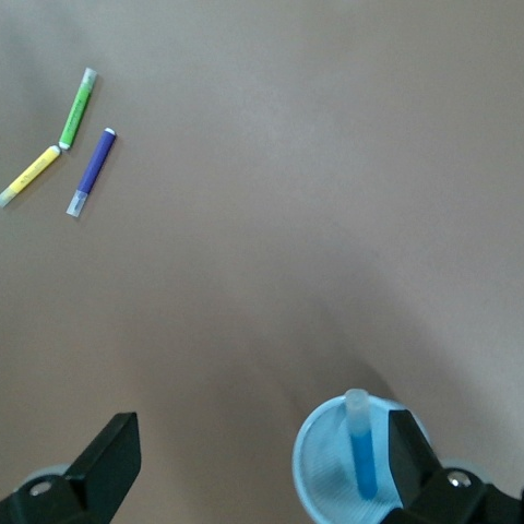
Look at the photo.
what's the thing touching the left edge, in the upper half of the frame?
It's a yellow marker with a pale cap.
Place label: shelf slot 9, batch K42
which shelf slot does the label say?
Slot 9
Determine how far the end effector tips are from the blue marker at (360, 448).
16.8 centimetres
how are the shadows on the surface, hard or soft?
Mostly soft and diffuse
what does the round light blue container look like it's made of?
Plastic, by the look of it
